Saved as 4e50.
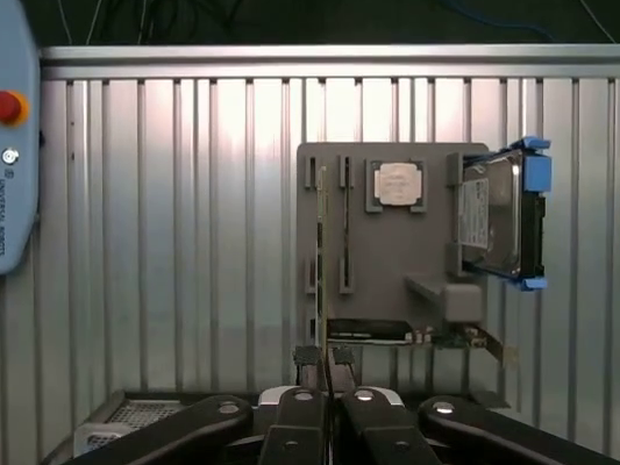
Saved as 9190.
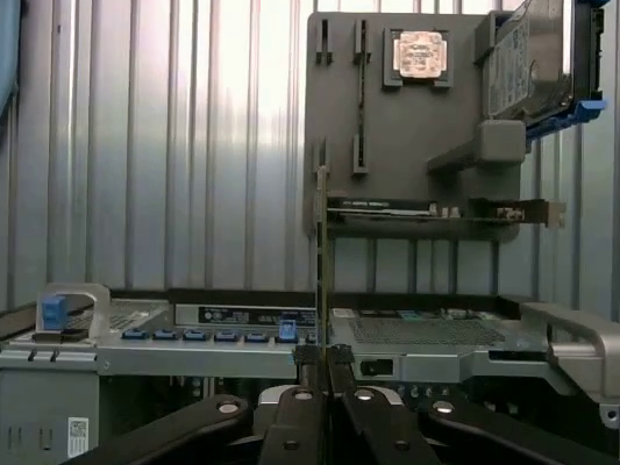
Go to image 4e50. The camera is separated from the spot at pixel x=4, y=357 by 50 cm.
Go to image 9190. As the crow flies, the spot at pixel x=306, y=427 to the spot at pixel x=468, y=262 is 39 cm.
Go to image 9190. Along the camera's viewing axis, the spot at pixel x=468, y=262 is 45 cm out.
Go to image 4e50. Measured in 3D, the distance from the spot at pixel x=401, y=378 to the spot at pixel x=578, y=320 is 21 cm.
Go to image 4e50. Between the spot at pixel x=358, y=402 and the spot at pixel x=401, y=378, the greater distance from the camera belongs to the spot at pixel x=401, y=378.
